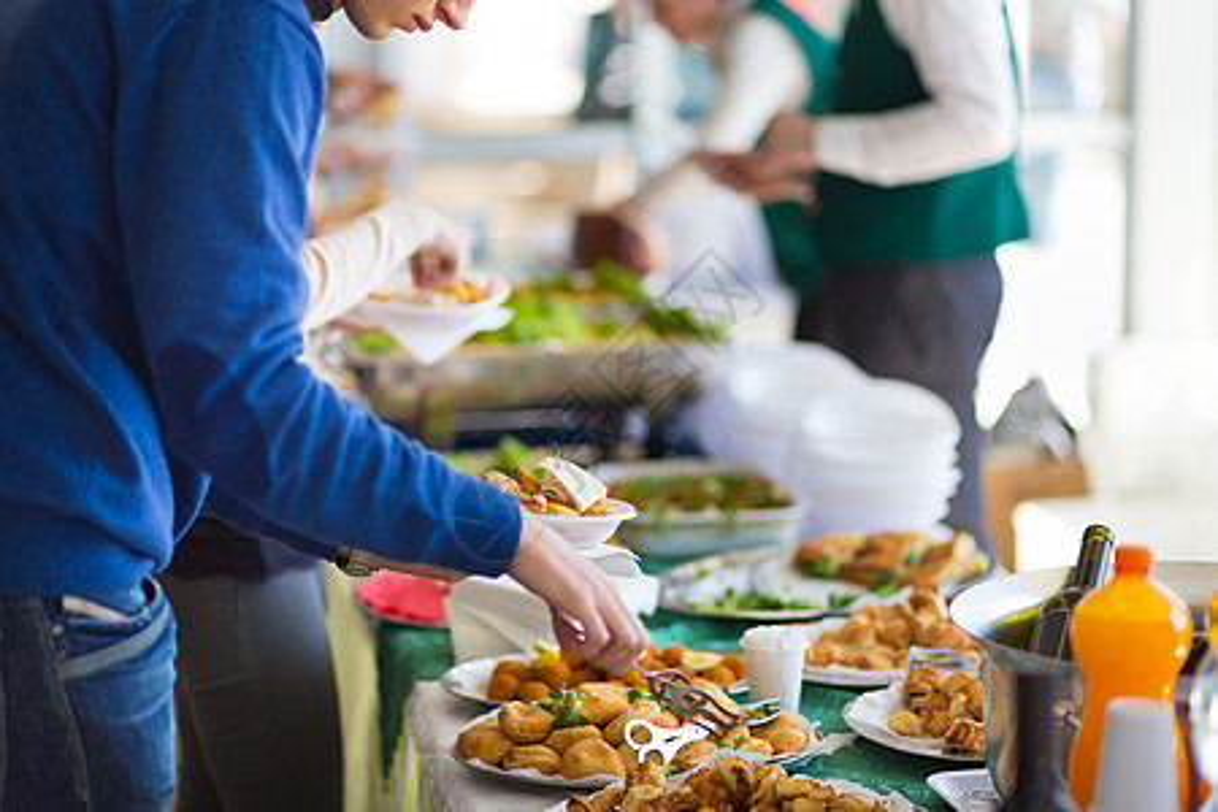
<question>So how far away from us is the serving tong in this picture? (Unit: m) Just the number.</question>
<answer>2.39</answer>
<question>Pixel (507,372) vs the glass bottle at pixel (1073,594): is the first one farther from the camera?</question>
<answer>Yes.</answer>
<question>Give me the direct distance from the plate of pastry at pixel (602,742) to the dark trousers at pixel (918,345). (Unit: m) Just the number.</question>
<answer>2.01</answer>
